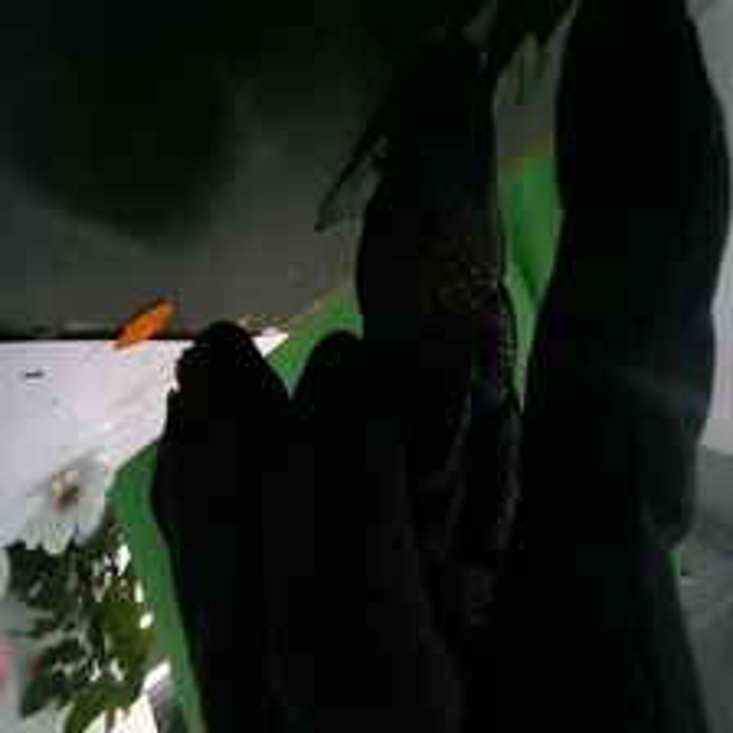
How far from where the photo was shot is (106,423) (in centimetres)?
19.9

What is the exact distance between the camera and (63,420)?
154 millimetres

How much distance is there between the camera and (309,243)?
0.164 metres

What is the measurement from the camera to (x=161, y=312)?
123mm

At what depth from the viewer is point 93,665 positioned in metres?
2.408

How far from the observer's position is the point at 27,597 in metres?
2.203

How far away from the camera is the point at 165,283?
0.108 meters

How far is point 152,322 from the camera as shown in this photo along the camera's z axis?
4.90 inches
